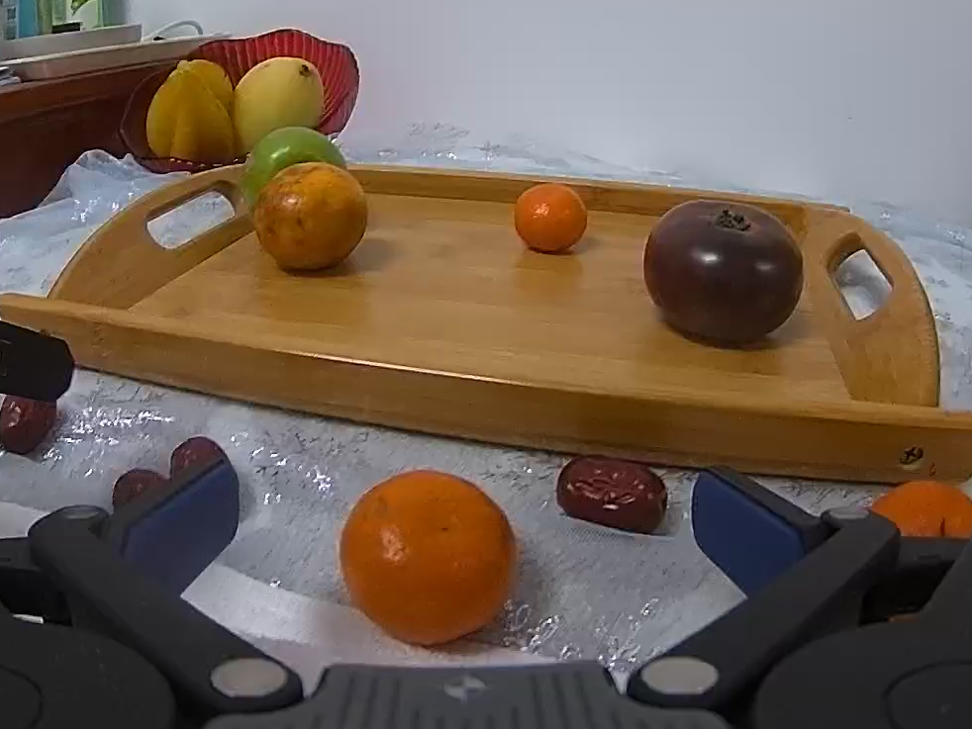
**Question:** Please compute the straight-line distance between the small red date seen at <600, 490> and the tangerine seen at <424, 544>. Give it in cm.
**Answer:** Approximately 5.8 centimetres.

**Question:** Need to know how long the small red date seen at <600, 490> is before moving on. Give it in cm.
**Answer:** Approximately 3.0 centimetres.

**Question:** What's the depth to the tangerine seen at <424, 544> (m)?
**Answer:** Approximately 0.153 metres.

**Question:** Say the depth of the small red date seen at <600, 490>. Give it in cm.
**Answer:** Approximately 19.1 centimetres.

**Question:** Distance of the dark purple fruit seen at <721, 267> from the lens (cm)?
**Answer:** Approximately 26.1 centimetres.

